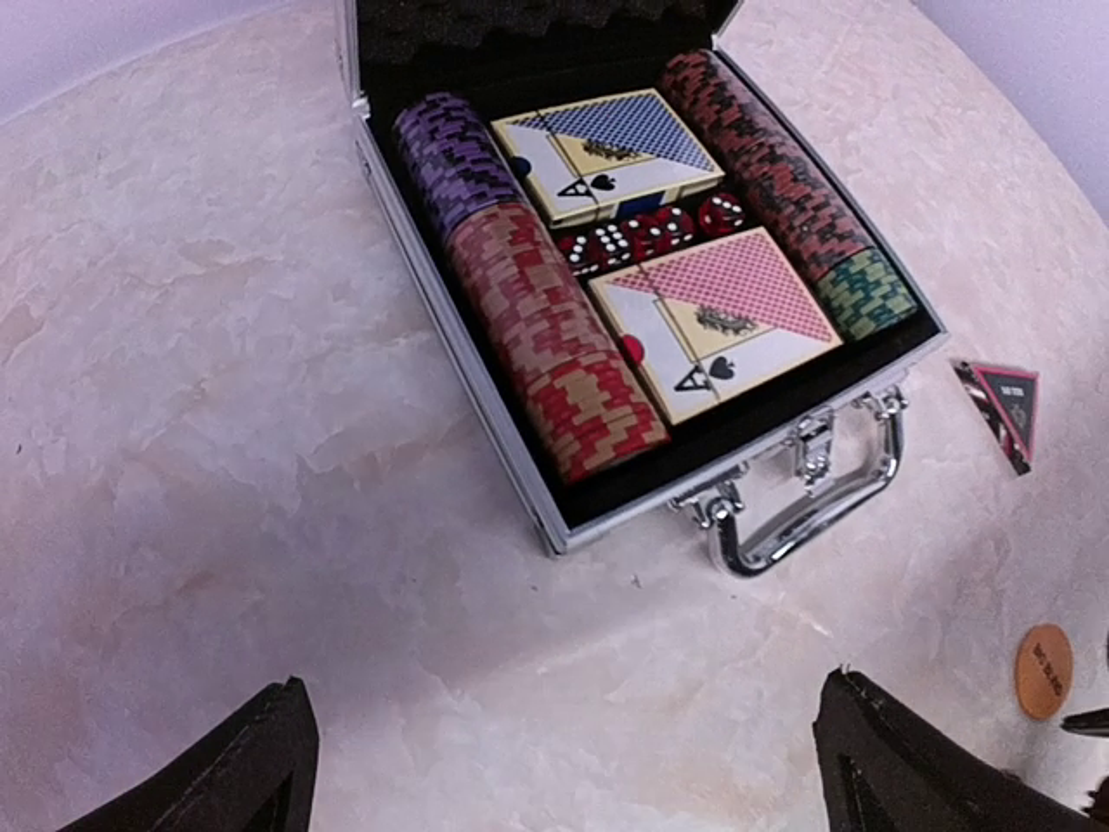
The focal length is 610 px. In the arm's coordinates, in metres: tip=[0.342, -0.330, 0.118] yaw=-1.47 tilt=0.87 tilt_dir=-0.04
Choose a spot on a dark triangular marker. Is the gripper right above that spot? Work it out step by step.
Dark triangular marker: pixel (1002, 390)
Spot straight below the gripper: (513, 691)
Error right in the image ≈ 0.252 m
Error up in the image ≈ 0.120 m
Image right, in the arm's axes = (cos(yaw), sin(yaw)) = (cos(-1.47), sin(-1.47)) = (0.101, -0.995)
Image up, in the arm's axes = (-sin(yaw), cos(yaw)) = (0.995, 0.101)
Move = error right · image right + error up · image up = 0.252 · (0.101, -0.995) + 0.120 · (0.995, 0.101) = (0.145, -0.239) m
New position = tip + move = (0.342, -0.330) + (0.145, -0.239) = (0.487, -0.569) m
Length of the move = √(0.145² + (-0.239)²) = 0.280 m
Lined up (within 0.02 m)? 0.280 ≥ 0.02, so no
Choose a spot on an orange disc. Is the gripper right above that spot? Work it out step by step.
Orange disc: pixel (1045, 659)
Spot straight below the gripper: (513, 691)
Error right in the image ≈ 0.258 m
Error up in the image ≈ -0.020 m (as if seen from straight overhead; perspective puts the point's pixel above the landing spot)
Image right, in the arm's axes = (cos(yaw), sin(yaw)) = (cos(-1.47), sin(-1.47)) = (0.101, -0.995)
Image up, in the arm's axes = (-sin(yaw), cos(yaw)) = (0.995, 0.101)
Move = error right · image right + error up · image up = 0.258 · (0.101, -0.995) + (-0.020) · (0.995, 0.101) = (0.006, -0.259) m
New position = tip + move = (0.342, -0.330) + (0.006, -0.259) = (0.348, -0.589) m
Length of the move = √(0.006² + (-0.259)²) = 0.259 m
Lined up (within 0.02 m)? 0.259 ≥ 0.02, so no
